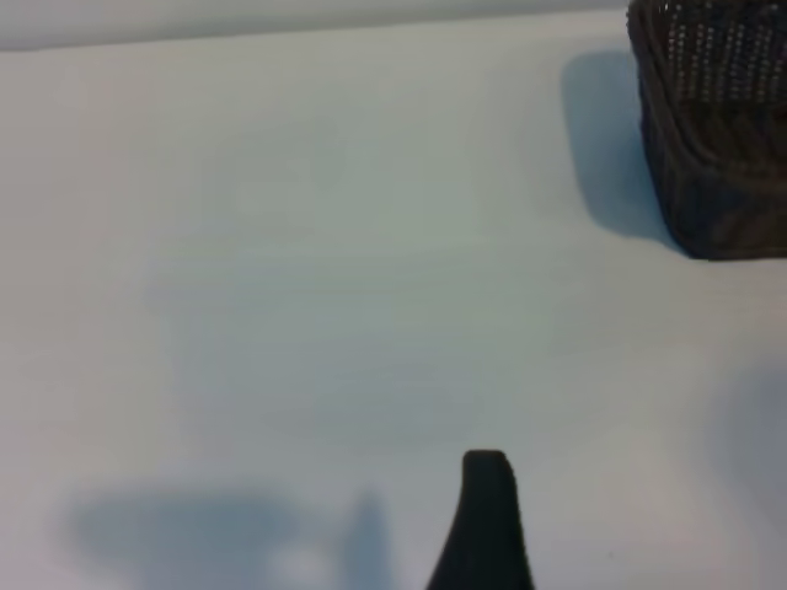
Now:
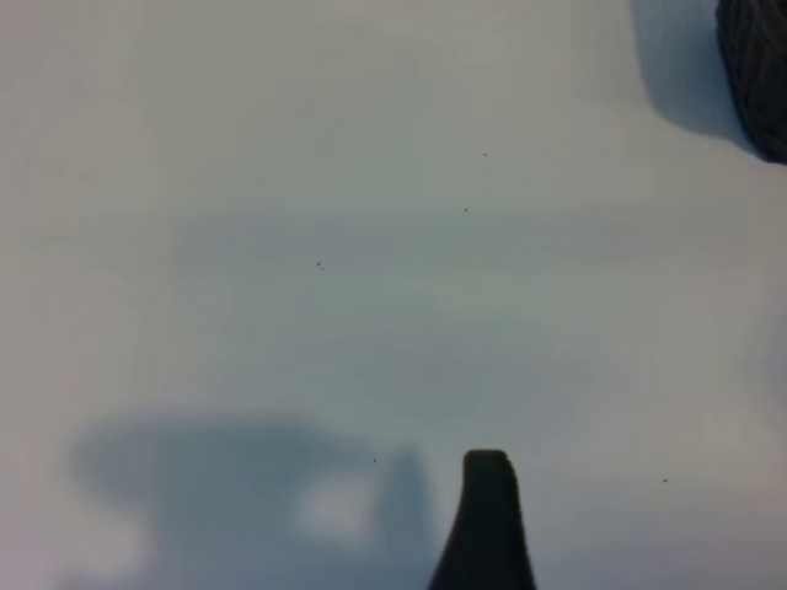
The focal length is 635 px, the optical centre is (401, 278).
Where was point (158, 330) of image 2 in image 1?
[170, 445]
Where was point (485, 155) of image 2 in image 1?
[447, 266]
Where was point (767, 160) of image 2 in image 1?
[690, 258]
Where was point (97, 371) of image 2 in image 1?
[119, 486]
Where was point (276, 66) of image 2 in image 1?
[262, 195]
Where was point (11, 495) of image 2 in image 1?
out of view
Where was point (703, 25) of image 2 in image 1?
[631, 136]
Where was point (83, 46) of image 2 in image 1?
[92, 185]
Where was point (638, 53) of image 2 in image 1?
[576, 165]
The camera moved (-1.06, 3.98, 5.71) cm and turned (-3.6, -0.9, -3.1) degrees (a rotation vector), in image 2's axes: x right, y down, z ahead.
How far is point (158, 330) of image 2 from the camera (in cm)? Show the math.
Match in image 1: (170, 445)
Lens distortion: small
Corrected for the turn = (170, 445) rotated by (3.6, 0.9, 3.1) degrees = (177, 390)
Parallax in y = 390 − 330 = 60 px
Pixels from centre = 390 − 278 = 112 px
Depth = (focal length × move down − pixels from centre × move ahead) ÷ parallax = (635 × 3.98 − 112 × 5.71) ÷ 60 = (2527.3 − 639.52) ÷ 60 = 1887.78 ÷ 60 = 31.5 cm
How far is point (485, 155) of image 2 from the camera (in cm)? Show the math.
Match in image 1: (447, 266)
Lens distortion: small
Corrected for the turn = (447, 266) rotated by (3.6, 0.9, 3.1) degrees = (459, 229)
Parallax in y = 229 − 155 = 74 px
Pixels from centre = 229 − 278 = -49 px
Depth = (focal length × move down − pixels from centre × move ahead) ÷ parallax = (635 × 3.98 − (-49) × 5.71) ÷ 74 = (2527.3 − (-279.79)) ÷ 74 = 2807.09 ÷ 74 = 37.9 cm
